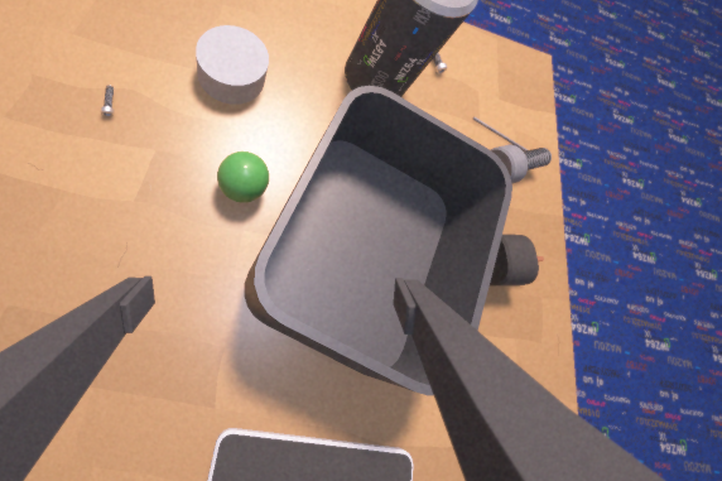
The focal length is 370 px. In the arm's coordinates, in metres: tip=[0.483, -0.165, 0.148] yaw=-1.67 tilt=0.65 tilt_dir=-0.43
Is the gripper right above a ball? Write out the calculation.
Ball: pixel (242, 177)
Going straight down, the gripper lands at: (237, 311)
Gap right in the image: about -0.005 m
Gap up in the image: about 0.091 m
Image right, in the arm's axes = (cos(yaw), sin(yaw)) = (cos(-1.67), sin(-1.67)) = (-0.099, -0.995)
Image up, in the arm's axes = (-sin(yaw), cos(yaw)) = (0.995, -0.099)
Move = gap right * image right + gap up * image up = -0.005 * (-0.099, -0.995) + 0.091 * (0.995, -0.099) = (0.091, -0.004) m
Target = tip + move = (0.483, -0.165) + (0.091, -0.004) = (0.574, -0.169) m
Distance to move = sqrt(0.091^2 + (-0.004)^2) = 0.091 m
Lined up (within 0.02 m)? 0.091 >= 0.02, so no
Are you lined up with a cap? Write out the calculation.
Cap: pixel (231, 65)
Going straight down, the gripper lands at: (237, 311)
Gap right in the image: about -0.021 m
Gap up in the image: about 0.193 m
Image right, in the arm's axes = (cos(yaw), sin(yaw)) = (cos(-1.67), sin(-1.67)) = (-0.099, -0.995)
Image up, in the arm's axes = (-sin(yaw), cos(yaw)) = (0.995, -0.099)
Move = gap right * image right + gap up * image up = -0.021 * (-0.099, -0.995) + 0.193 * (0.995, -0.099) = (0.194, 0.002) m
Target = tip + move = (0.483, -0.165) + (0.194, 0.002) = (0.677, -0.163) m
Distance to move = sqrt(0.194^2 + 0.002^2) = 0.194 m
Lined up (within 0.02 m)? 0.194 >= 0.02, so no
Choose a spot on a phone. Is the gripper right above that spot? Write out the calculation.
Phone: pixel (304, 471)
Going straight down, the gripper lands at: (237, 311)
Gap right in the image: about 0.050 m
Gap up in the image: about -0.102 m
Image right, in the arm's axes = (cos(yaw), sin(yaw)) = (cos(-1.67), sin(-1.67)) = (-0.099, -0.995)
Image up, in the arm's axes = (-sin(yaw), cos(yaw)) = (0.995, -0.099)
Move = gap right * image right + gap up * image up = 0.050 * (-0.099, -0.995) + (-0.102) * (0.995, -0.099) = (-0.106, -0.040) m
Target = tip + move = (0.483, -0.165) + (-0.106, -0.040) = (0.377, -0.205) m
Distance to move = sqrt((-0.106)^2 + (-0.040)^2) = 0.113 m
Lined up (within 0.02 m)? 0.113 >= 0.02, so no
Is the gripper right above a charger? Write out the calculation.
Charger: pixel (515, 261)
Going straight down, the gripper lands at: (237, 311)
Gap right in the image: about 0.216 m
Gap up in the image: about 0.040 m
Image right, in the arm's axes = (cos(yaw), sin(yaw)) = (cos(-1.67), sin(-1.67)) = (-0.099, -0.995)
Image up, in the arm's axes = (-sin(yaw), cos(yaw)) = (0.995, -0.099)
Move = gap right * image right + gap up * image up = 0.216 * (-0.099, -0.995) + 0.040 * (0.995, -0.099) = (0.018, -0.219) m
Target = tip + move = (0.483, -0.165) + (0.018, -0.219) = (0.501, -0.384) m
Distance to move = sqrt(0.018^2 + (-0.219)^2) = 0.220 m
Lined up (within 0.02 m)? 0.220 >= 0.02, so no
